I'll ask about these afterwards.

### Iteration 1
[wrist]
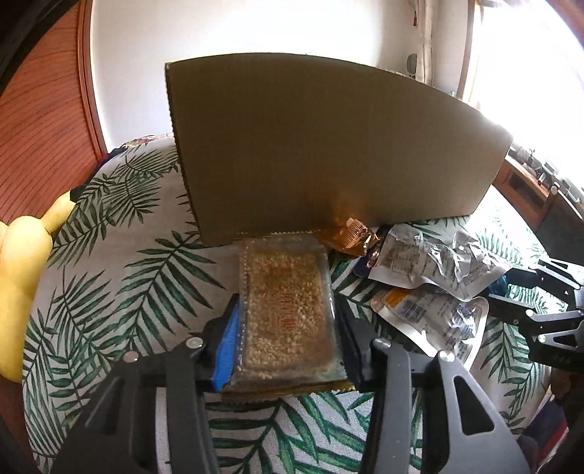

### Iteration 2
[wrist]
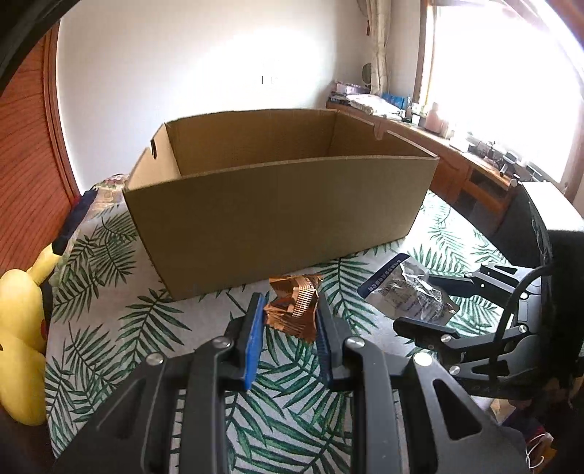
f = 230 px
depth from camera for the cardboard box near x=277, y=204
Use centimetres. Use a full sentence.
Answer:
The range from the camera to the cardboard box near x=277, y=204 is 16.1 cm.
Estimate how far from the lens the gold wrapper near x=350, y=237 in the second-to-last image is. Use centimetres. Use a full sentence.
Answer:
Seen from the camera, the gold wrapper near x=350, y=237 in the second-to-last image lies at a depth of 13.3 cm.
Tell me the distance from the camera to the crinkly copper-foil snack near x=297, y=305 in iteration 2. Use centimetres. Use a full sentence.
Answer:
The crinkly copper-foil snack near x=297, y=305 in iteration 2 appears at a camera distance of 10.9 cm.
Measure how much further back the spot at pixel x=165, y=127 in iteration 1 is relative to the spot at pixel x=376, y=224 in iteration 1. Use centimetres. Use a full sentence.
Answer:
The front-to-back separation from the spot at pixel x=376, y=224 in iteration 1 back to the spot at pixel x=165, y=127 in iteration 1 is 137.2 cm.
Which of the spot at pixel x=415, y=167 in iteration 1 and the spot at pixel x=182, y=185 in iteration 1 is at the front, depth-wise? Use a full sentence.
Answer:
Of the spot at pixel x=182, y=185 in iteration 1 and the spot at pixel x=415, y=167 in iteration 1, the one nearer the lens is the spot at pixel x=415, y=167 in iteration 1.
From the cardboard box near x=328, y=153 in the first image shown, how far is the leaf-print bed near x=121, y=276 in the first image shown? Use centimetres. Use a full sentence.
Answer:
The distance separating the cardboard box near x=328, y=153 in the first image shown and the leaf-print bed near x=121, y=276 in the first image shown is roughly 16.3 cm.
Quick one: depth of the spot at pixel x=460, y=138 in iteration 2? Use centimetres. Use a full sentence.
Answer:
From where the picture was taken, the spot at pixel x=460, y=138 in iteration 2 is about 98.9 cm away.
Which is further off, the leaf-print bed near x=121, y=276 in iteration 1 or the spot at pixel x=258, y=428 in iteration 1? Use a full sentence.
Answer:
As for the leaf-print bed near x=121, y=276 in iteration 1 and the spot at pixel x=258, y=428 in iteration 1, the farther away is the leaf-print bed near x=121, y=276 in iteration 1.
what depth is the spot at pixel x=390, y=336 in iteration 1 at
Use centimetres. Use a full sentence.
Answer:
The distance between the lens and the spot at pixel x=390, y=336 in iteration 1 is 11.7 cm.
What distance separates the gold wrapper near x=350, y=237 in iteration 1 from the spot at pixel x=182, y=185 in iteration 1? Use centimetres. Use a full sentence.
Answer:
Measured in 3D, the distance from the gold wrapper near x=350, y=237 in iteration 1 to the spot at pixel x=182, y=185 in iteration 1 is 17.3 cm.
